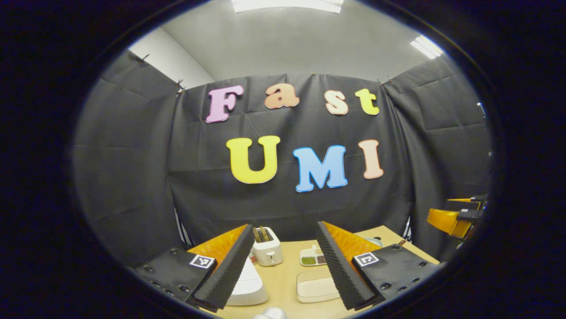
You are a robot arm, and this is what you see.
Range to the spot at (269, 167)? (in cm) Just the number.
91.6
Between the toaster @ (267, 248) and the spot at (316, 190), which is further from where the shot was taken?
spot at (316, 190)
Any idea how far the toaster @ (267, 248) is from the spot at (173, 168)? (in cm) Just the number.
94.7
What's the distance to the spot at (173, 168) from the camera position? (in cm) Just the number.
86.7
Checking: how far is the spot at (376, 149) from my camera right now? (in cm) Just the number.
93.8
